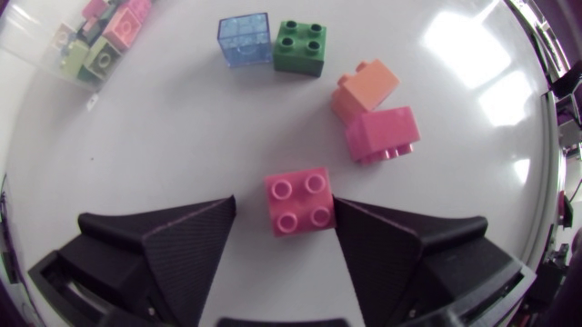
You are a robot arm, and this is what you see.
<question>Give me the range from the camera to the point at (416,198). Answer in mm. Just the number.</question>
<answer>113</answer>
<question>What's the camera depth reading for the point at (252,158) (mm)? Just the number.</question>
<answer>122</answer>
<question>What's the spatial distance between the point at (222,34) and the point at (284,321) (mm)? Just the number.</question>
<answer>185</answer>
<question>Assess if the point at (325,10) is at a larger distance from the camera than the point at (284,321). Reply YES or NO.</question>
<answer>YES.</answer>
